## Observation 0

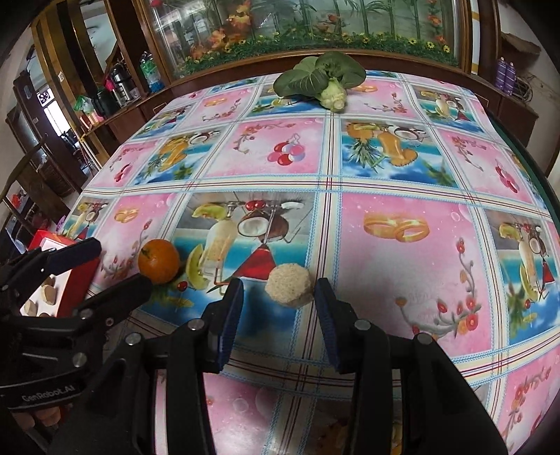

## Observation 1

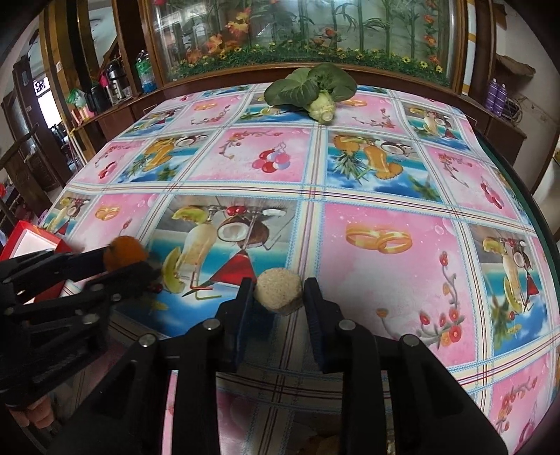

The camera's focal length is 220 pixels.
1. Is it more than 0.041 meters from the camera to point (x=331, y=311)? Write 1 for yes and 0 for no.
1
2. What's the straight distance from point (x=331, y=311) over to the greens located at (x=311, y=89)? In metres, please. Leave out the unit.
0.285
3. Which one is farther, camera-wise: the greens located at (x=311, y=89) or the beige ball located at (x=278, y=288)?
greens
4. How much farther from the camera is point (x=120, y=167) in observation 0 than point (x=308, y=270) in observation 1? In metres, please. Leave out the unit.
0.171
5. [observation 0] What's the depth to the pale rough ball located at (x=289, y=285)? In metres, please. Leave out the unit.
0.117
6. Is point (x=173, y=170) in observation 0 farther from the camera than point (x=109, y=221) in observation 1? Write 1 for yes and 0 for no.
1
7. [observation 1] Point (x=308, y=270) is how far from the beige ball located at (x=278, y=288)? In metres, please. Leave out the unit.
0.031
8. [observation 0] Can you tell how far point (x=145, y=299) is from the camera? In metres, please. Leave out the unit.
0.104
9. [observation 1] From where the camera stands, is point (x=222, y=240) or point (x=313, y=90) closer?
point (x=222, y=240)
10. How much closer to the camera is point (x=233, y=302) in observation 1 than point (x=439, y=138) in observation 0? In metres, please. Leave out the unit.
0.105
